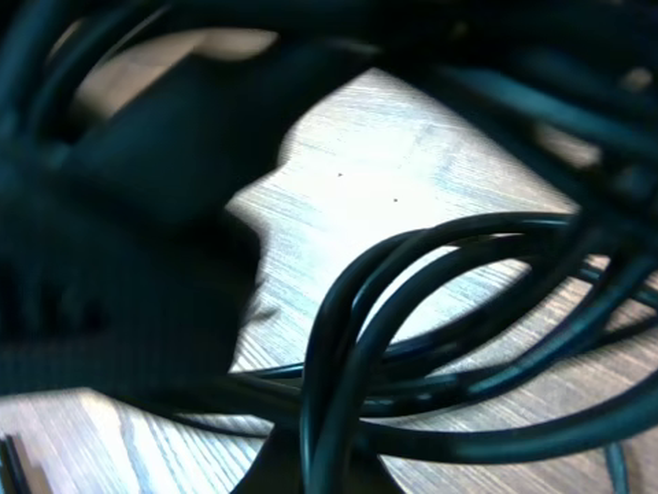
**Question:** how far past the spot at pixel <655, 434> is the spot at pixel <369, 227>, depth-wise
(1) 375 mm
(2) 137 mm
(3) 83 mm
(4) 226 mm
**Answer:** (2)

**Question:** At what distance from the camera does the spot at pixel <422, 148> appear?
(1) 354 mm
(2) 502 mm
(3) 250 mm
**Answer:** (1)

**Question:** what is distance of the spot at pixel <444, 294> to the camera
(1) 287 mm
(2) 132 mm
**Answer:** (1)

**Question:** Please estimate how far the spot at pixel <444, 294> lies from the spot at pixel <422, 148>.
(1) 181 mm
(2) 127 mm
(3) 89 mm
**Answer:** (2)

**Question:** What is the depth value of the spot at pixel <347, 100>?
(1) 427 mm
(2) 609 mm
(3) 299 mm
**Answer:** (1)

